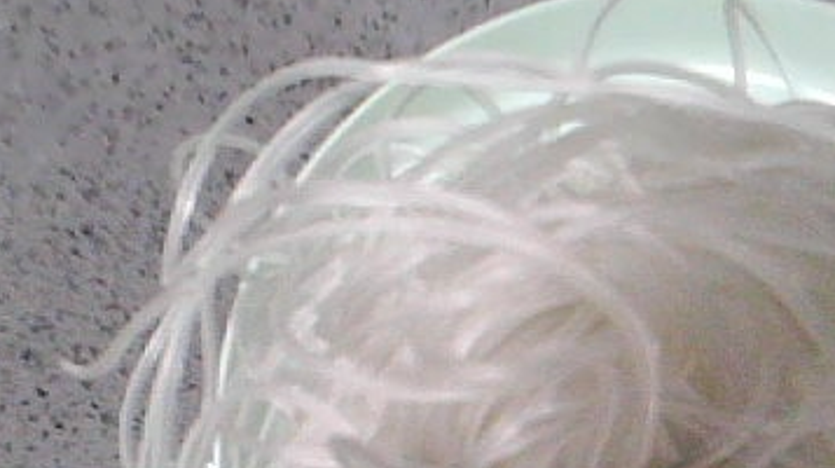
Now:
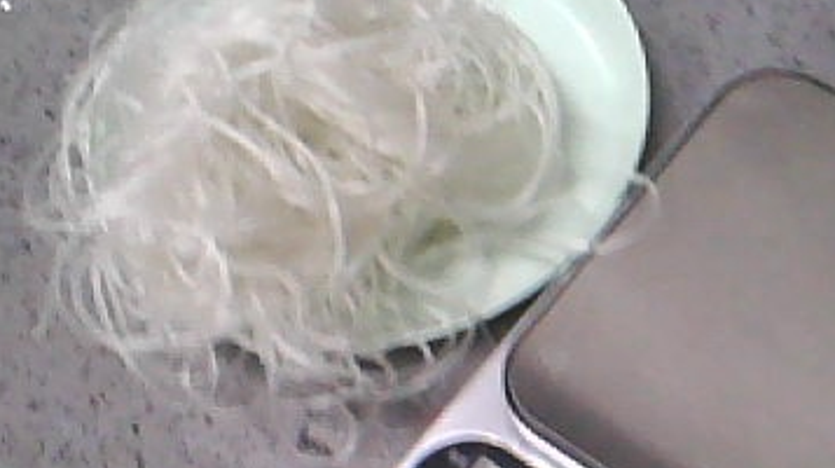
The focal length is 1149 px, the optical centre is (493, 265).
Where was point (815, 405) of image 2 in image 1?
out of view
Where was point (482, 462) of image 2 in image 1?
out of view
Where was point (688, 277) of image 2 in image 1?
out of view
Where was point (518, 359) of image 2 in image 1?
out of view
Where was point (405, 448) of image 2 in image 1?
out of view
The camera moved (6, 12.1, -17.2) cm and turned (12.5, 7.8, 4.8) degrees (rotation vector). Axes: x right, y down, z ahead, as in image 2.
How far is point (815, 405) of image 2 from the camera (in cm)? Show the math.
Match in image 1: out of view, so can't triangulate
Estimated depth ≈ 31.1 cm
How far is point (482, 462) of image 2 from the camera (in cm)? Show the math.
Match in image 1: out of view, so can't triangulate
Estimated depth ≈ 32.1 cm
